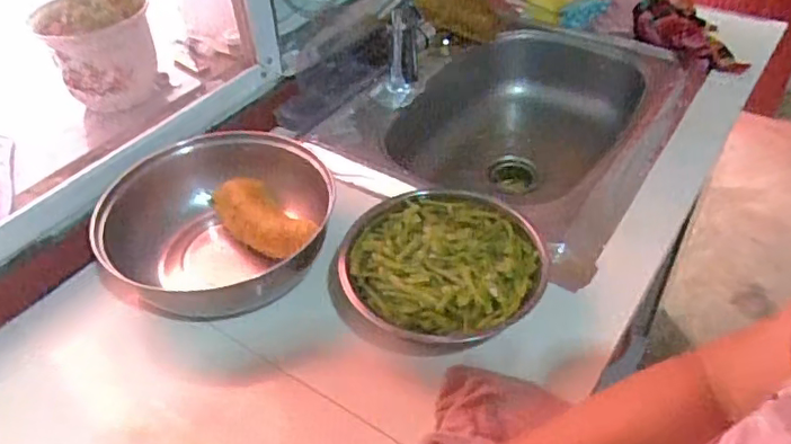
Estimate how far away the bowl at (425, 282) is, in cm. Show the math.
Endpoints: (328, 272), (546, 272)
Physical span ≈ 24.4 cm
Span in pixels = 546 − 328 = 218 px
Focal length ≈ 630 px
Depth = focal length × physical span ÷ span in pixels = 630 × 24.4 ÷ 218 = 70.5 cm
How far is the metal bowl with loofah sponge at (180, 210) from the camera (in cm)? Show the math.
Endpoints: (88, 226), (327, 226)
Physical span ≈ 29.1 cm
Span in pixels = 327 − 88 = 239 px
Depth = focal length × physical span ÷ span in pixels = 630 × 29.1 ÷ 239 = 76.7 cm
